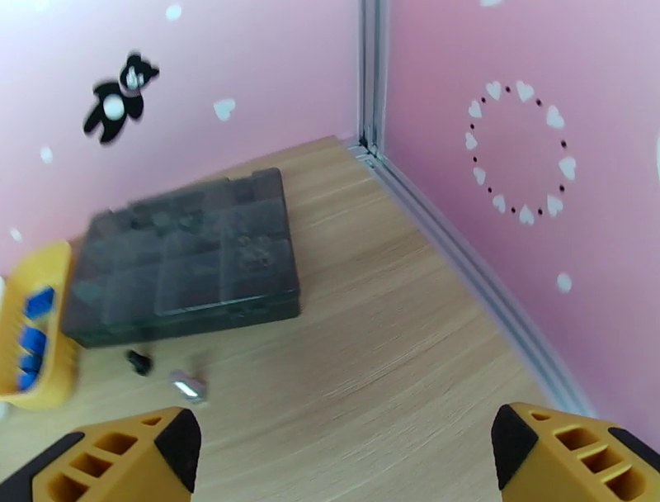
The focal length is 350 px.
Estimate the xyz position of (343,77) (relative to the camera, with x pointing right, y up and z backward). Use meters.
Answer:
(0.003, 0.308, -0.527)

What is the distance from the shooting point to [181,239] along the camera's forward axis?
37.1 cm

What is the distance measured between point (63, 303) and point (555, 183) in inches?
23.17

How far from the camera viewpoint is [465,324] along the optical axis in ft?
1.178

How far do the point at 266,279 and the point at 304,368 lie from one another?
9.6cm

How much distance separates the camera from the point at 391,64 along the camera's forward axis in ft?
1.629

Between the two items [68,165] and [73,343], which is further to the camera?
[68,165]

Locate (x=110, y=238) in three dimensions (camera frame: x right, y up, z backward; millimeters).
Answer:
(-305, 29, -378)

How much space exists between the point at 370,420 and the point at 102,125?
522 mm

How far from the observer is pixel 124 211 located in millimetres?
408

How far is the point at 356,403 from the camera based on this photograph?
0.309 m

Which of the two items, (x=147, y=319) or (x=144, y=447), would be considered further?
(x=147, y=319)

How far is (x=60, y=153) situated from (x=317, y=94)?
1.433 feet

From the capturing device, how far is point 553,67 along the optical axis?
251 millimetres

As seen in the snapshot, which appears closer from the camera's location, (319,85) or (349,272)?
(349,272)

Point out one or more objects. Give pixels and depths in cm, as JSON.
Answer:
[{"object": "yellow tray", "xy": [54, 264], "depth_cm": 38.5}]

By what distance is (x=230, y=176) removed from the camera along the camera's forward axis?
539 millimetres

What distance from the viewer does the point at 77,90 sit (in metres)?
0.324
